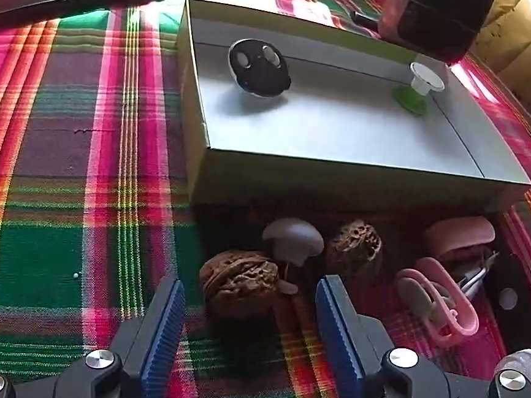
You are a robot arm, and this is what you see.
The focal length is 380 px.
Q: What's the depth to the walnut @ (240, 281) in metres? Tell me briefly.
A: Approximately 0.130 m.
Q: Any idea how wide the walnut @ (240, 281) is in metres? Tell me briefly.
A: Just about 0.028 m.
